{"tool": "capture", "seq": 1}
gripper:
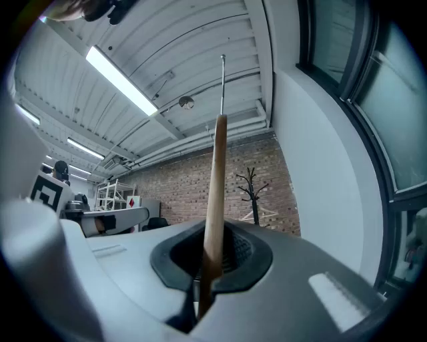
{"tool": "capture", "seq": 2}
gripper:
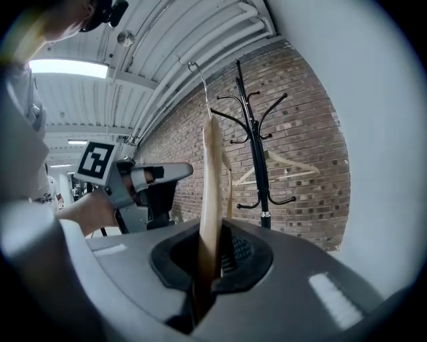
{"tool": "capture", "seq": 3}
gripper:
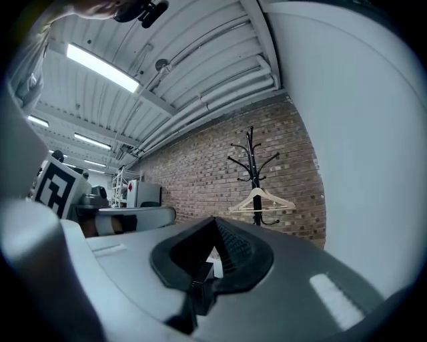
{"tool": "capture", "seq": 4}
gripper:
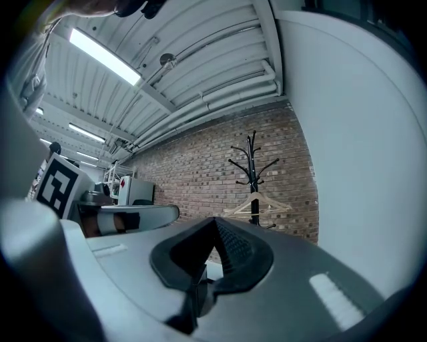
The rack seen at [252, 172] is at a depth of 0.71 m.
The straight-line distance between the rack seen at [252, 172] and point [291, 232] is 0.79 m.
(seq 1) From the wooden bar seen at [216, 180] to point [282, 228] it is 1.65 m.
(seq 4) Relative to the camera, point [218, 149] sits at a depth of 1.41 m.
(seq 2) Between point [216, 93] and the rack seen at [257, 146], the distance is 1.01 m.
